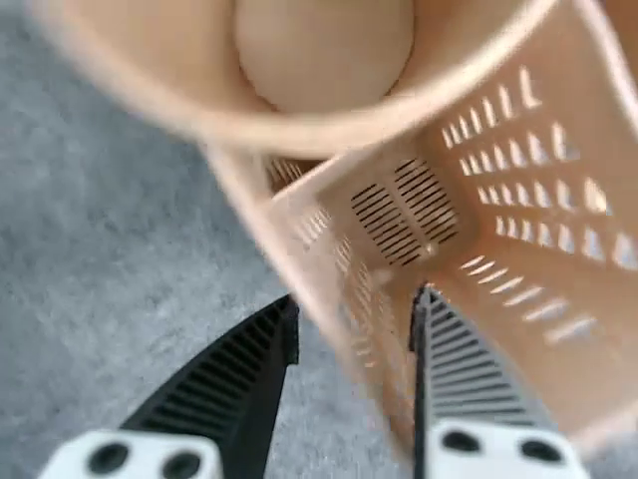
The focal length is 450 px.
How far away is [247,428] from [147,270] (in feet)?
0.59

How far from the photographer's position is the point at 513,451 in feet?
0.24

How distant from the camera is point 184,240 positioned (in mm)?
247

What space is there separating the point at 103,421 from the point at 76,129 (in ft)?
0.54

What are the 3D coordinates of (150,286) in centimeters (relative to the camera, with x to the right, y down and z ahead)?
(-9.3, 2.7, 25.0)

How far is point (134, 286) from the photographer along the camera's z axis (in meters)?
0.25

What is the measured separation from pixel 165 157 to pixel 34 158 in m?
0.07

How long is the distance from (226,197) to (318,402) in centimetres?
12.4

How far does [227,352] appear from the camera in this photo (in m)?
0.11

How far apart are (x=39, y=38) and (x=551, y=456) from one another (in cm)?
29.4

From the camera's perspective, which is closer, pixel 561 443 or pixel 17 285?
pixel 561 443

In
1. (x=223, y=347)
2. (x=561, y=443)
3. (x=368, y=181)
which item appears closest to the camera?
(x=561, y=443)

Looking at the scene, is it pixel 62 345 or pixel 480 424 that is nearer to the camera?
pixel 480 424

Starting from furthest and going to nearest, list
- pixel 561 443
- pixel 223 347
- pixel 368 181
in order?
pixel 368 181, pixel 223 347, pixel 561 443

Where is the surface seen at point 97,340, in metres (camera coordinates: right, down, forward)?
(-0.124, 0.058, 0.254)

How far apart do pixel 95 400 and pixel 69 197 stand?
0.12 m

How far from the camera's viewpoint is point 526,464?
71 mm

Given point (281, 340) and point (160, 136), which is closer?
point (281, 340)

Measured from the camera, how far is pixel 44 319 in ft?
0.84

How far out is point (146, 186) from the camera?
0.808 ft

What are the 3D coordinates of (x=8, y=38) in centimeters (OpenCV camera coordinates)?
(-17.1, -11.0, 24.6)

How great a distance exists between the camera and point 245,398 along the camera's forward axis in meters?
0.09

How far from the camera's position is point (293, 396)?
0.823ft
